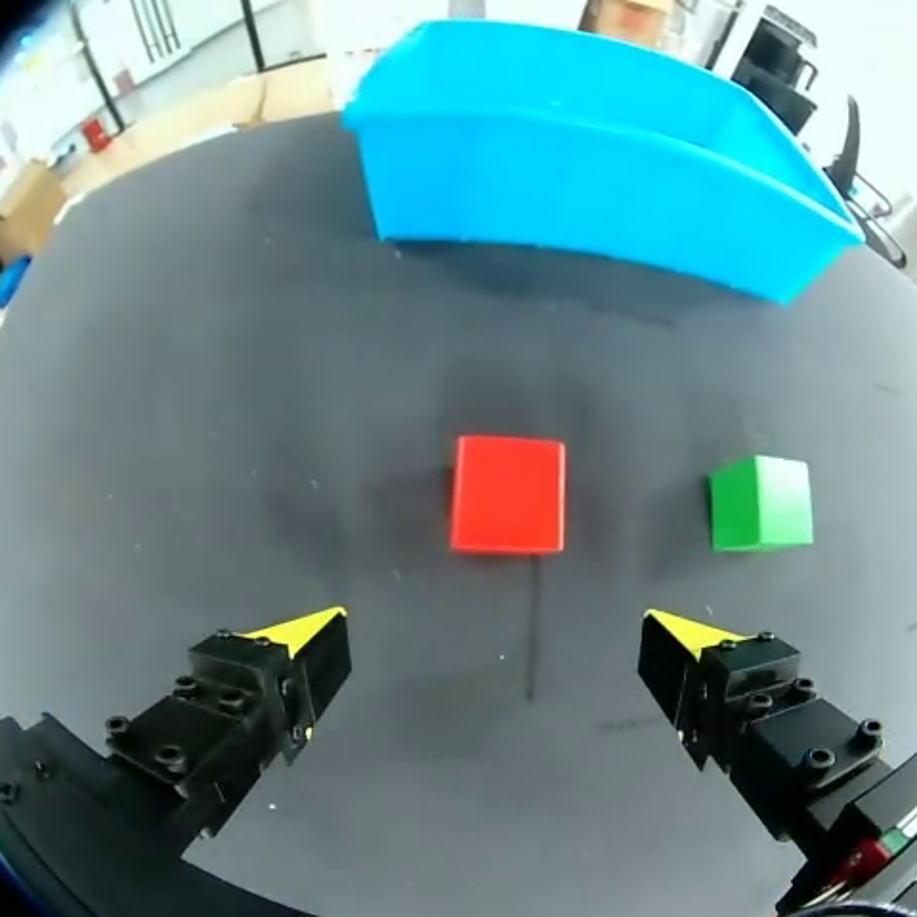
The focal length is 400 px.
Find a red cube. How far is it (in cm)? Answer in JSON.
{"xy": [511, 493], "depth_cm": 10.5}
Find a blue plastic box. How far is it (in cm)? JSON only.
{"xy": [593, 161], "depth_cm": 11.1}
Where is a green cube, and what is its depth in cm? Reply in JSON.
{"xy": [763, 501], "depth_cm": 11.2}
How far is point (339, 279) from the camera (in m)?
0.149
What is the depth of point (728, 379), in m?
0.155
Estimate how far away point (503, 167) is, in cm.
11.8
